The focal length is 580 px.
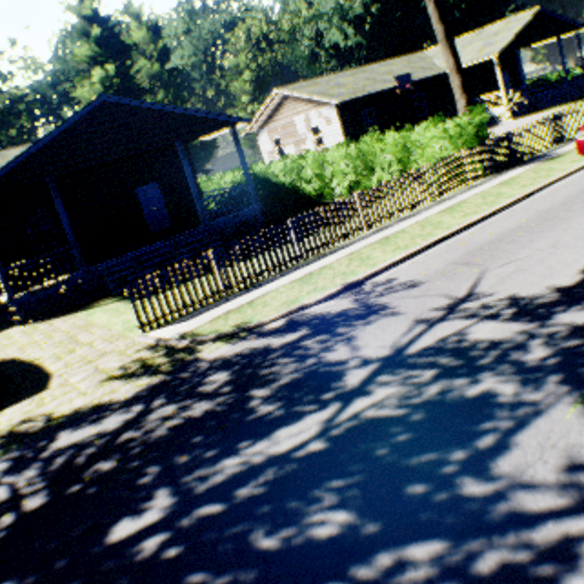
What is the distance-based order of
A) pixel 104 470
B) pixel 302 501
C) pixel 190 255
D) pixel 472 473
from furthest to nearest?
1. pixel 190 255
2. pixel 104 470
3. pixel 302 501
4. pixel 472 473

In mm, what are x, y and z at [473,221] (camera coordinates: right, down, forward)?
(4609, -1853, 14710)

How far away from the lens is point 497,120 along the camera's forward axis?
39047 millimetres

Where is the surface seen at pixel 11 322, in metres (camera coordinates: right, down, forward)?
(-10.09, 1.03, 21.01)

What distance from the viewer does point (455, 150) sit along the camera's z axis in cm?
2049

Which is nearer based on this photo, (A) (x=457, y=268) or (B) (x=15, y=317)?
(A) (x=457, y=268)

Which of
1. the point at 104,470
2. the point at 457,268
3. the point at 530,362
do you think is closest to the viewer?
the point at 530,362

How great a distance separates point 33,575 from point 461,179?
1788 cm

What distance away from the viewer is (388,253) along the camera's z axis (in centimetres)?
1406

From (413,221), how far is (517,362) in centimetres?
985

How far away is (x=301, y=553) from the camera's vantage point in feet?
17.7

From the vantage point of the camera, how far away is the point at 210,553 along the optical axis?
574 centimetres

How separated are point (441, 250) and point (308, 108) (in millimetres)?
27747

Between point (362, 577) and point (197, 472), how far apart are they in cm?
287

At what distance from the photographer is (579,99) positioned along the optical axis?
38942mm

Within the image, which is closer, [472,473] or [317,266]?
[472,473]

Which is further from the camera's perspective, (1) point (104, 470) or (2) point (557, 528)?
(1) point (104, 470)

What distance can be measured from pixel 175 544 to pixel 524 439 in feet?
11.9

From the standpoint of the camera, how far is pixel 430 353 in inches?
330

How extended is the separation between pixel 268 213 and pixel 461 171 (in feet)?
39.3

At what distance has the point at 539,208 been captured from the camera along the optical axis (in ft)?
47.2

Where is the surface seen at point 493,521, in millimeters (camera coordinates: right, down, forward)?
(1680, 1882, 5067)

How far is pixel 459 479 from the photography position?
569 centimetres
